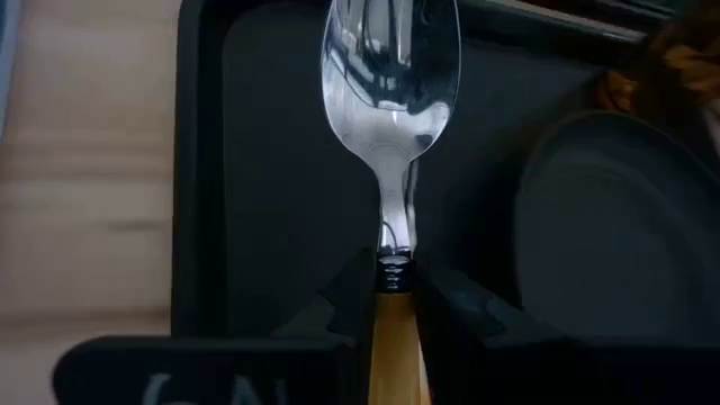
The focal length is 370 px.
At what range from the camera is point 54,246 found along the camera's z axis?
151 millimetres

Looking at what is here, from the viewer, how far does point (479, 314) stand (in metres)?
0.067

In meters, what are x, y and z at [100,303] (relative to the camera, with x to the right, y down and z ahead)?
(-0.109, 0.040, 0.150)

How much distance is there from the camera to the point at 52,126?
16.1cm

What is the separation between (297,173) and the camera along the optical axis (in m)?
0.202

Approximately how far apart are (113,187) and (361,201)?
122mm

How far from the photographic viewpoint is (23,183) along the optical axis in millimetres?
152

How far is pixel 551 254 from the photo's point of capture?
256mm

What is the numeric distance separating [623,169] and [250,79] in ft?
1.026

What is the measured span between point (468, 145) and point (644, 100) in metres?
0.195

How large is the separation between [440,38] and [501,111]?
7.73 inches

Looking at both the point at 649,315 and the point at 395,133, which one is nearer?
the point at 395,133

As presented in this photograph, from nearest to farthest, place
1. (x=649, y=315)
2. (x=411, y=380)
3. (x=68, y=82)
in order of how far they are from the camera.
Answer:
(x=411, y=380)
(x=68, y=82)
(x=649, y=315)

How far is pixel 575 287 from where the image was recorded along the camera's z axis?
0.256 meters

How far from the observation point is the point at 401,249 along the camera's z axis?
0.098 metres

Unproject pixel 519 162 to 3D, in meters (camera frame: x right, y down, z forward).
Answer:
(0.114, -0.032, 0.265)

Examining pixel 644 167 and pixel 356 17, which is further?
pixel 644 167
